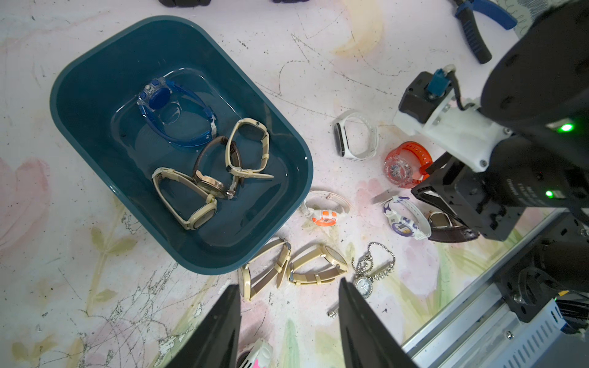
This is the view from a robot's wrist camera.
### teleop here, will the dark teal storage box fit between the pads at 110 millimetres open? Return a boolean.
False

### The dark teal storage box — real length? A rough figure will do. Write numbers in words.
Two hundred forty-six millimetres

